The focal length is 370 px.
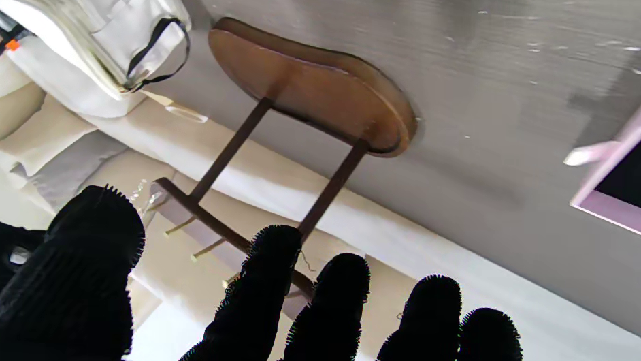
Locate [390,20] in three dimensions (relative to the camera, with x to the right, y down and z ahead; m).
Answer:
(0.041, -0.095, 0.230)

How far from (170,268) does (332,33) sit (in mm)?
411

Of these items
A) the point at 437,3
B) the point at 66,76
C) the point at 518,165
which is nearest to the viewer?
the point at 437,3

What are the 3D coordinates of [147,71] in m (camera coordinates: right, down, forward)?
(-0.167, -0.105, 0.343)

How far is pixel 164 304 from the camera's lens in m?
0.498

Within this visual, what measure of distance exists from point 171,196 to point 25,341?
0.338m

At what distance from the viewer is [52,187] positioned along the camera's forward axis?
1.895 ft

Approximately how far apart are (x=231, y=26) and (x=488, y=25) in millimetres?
225

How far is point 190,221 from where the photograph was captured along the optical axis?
0.360 meters

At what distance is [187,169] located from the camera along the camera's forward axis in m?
0.630

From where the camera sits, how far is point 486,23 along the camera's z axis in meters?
0.196

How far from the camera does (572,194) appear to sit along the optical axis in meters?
0.276

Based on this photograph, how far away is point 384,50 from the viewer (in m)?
0.257

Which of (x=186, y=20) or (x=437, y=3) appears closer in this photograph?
(x=437, y=3)

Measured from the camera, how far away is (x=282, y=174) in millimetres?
606

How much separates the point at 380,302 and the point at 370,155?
200 mm

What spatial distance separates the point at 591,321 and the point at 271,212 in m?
0.415

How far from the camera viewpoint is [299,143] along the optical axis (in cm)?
52.5

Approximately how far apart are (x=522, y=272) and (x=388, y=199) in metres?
0.174

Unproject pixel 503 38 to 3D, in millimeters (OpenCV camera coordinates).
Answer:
(90, -70, 198)

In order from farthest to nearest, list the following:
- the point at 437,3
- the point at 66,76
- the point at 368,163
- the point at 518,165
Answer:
the point at 66,76 > the point at 368,163 > the point at 518,165 > the point at 437,3

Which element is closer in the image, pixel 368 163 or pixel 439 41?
pixel 439 41

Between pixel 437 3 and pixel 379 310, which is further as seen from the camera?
pixel 379 310
